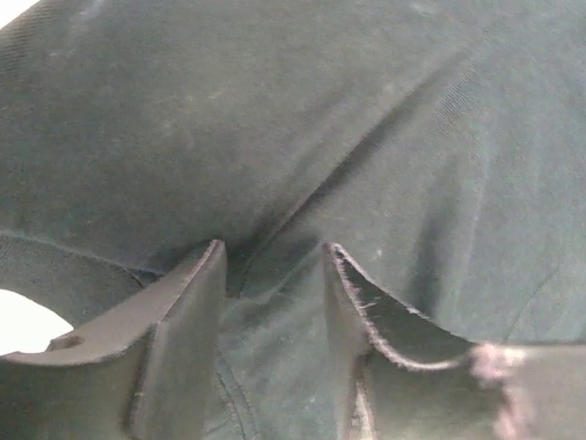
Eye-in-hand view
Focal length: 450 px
* **the black t-shirt near 359,92 observed depth (cm):** 15
* **sideways alignment to the black t-shirt near 359,92 (cm; count right as positive):** +3
